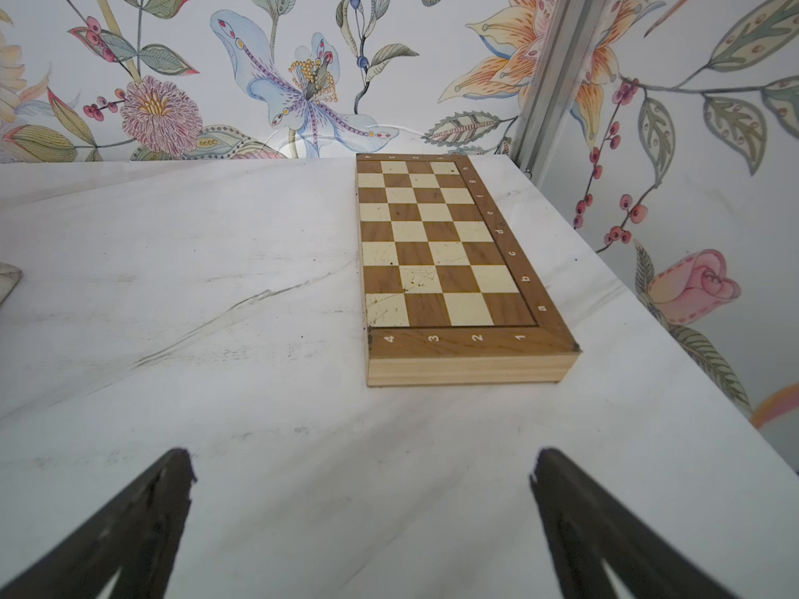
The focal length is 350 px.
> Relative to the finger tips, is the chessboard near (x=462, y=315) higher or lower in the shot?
In the shot, the chessboard near (x=462, y=315) appears higher than the finger tips.
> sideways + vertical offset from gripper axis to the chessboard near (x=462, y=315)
It's 2.4 inches to the right and 1.3 inches down in the gripper's frame.
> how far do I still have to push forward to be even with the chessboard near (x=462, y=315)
4.8 inches in the pointing direction.
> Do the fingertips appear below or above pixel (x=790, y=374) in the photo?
In the photo, the fingertips are below pixel (x=790, y=374).
